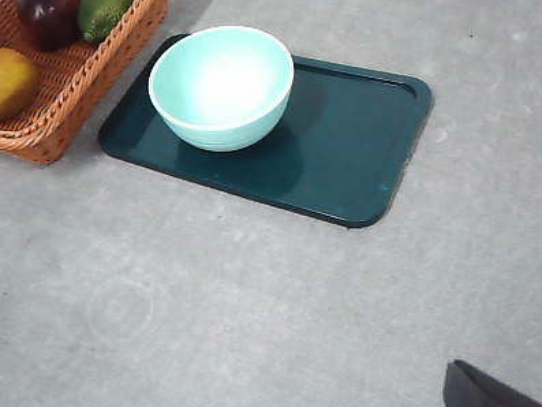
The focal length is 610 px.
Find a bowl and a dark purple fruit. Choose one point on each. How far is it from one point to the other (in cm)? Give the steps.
Bowl: pixel (221, 82), depth ≈ 54.6 cm
Dark purple fruit: pixel (45, 4), depth ≈ 59.0 cm
Offset across the image ≈ 18.8 cm
Depth offset = 59.0 − 54.6 = 4.4 cm
Straight-line distance = √(offset across the image² + depth offset²) = √(18.8² + 4.4²) = 19.3 cm
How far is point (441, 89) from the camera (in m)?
0.536
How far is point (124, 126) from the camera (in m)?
0.570
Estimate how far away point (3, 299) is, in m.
0.485
